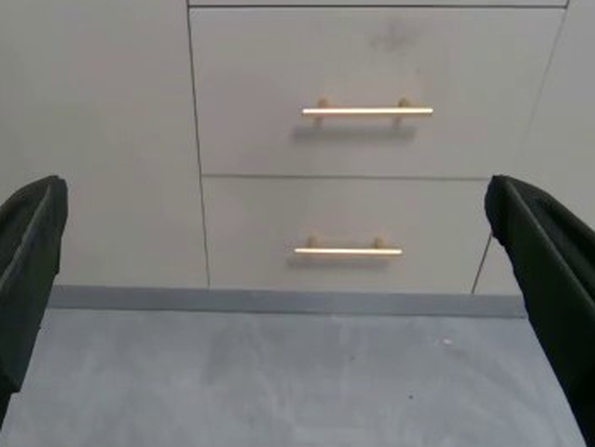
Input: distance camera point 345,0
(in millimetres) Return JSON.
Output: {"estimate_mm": 600}
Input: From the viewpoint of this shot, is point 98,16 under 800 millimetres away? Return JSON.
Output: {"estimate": true}
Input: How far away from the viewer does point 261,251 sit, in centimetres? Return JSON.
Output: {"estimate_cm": 82}
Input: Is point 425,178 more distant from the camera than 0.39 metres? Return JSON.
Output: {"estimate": true}
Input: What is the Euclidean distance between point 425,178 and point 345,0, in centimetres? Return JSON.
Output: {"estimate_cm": 26}
